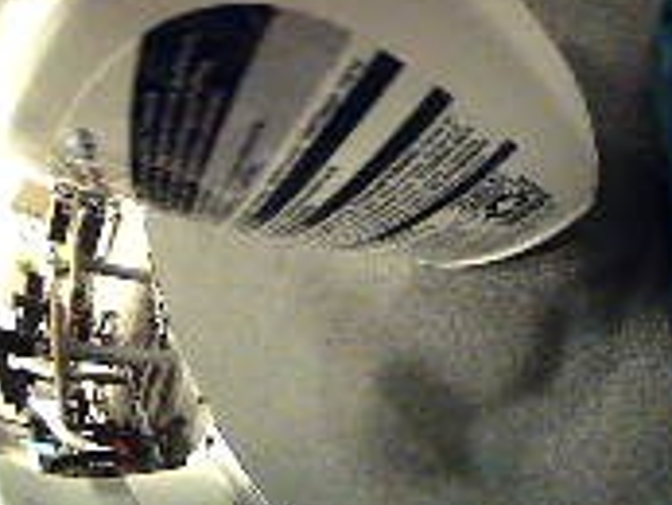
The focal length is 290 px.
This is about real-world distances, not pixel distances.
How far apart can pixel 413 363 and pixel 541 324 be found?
0.196ft

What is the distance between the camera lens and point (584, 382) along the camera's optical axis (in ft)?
0.284

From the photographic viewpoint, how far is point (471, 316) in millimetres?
120

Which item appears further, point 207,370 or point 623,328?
point 207,370

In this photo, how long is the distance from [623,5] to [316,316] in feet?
0.856

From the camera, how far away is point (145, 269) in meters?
2.513

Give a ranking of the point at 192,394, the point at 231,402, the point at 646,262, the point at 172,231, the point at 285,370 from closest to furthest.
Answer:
the point at 646,262
the point at 285,370
the point at 231,402
the point at 172,231
the point at 192,394

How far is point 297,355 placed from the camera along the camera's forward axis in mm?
178

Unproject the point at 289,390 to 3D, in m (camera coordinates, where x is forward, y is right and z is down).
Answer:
(0.179, -0.030, 0.085)

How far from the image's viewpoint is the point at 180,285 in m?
0.288

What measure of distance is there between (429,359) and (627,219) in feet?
0.346

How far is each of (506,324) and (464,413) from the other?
0.044 m

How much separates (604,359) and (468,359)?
5.7 cm

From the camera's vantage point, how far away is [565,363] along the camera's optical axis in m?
0.093

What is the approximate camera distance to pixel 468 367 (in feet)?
0.387

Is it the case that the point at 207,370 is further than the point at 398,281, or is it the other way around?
the point at 207,370

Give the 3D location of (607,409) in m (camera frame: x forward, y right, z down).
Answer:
(0.078, 0.099, 0.071)

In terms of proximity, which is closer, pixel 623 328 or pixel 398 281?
pixel 623 328

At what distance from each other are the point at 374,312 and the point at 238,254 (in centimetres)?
12.8

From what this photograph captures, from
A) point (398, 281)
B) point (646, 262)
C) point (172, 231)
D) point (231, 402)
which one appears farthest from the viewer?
point (172, 231)

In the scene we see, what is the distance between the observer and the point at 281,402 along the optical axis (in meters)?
0.182

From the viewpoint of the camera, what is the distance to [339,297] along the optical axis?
0.165m

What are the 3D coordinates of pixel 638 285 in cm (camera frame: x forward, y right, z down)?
(7.6, 11.3, 2.1)
